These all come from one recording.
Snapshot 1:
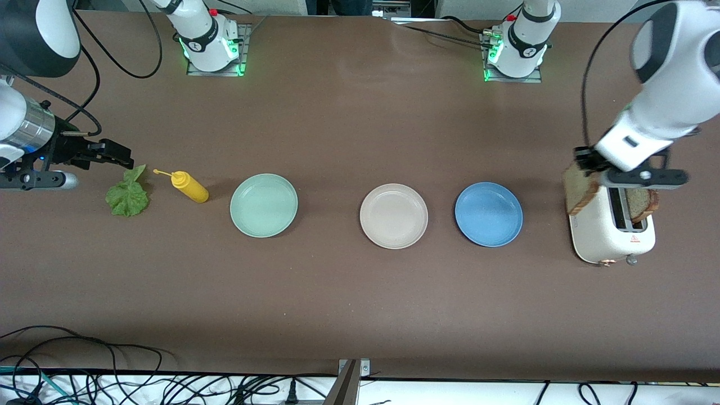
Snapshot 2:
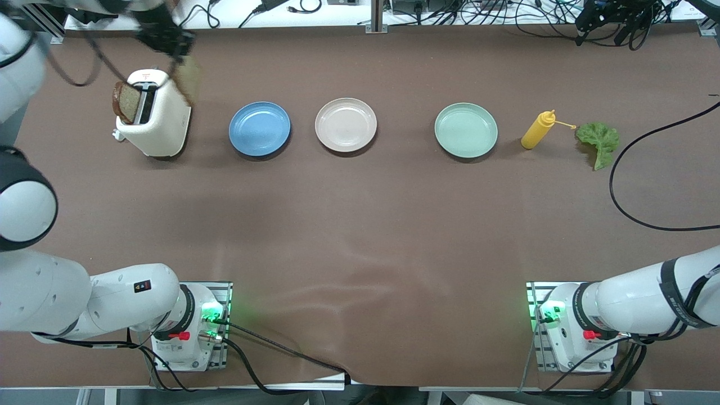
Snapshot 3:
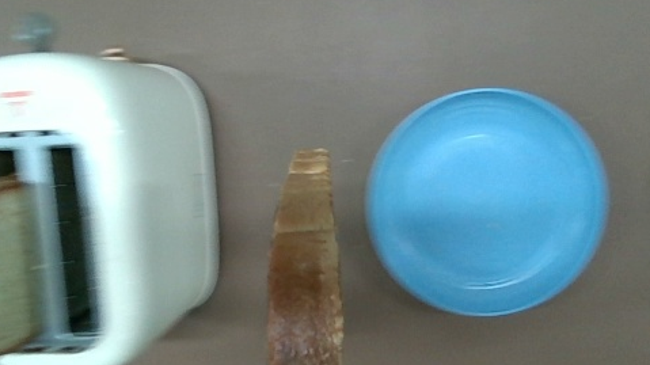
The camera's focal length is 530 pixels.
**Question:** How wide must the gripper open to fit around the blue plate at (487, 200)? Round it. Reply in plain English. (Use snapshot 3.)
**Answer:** About 20 centimetres, judging by the image.

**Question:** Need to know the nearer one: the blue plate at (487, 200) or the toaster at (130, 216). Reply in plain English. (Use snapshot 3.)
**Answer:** the toaster

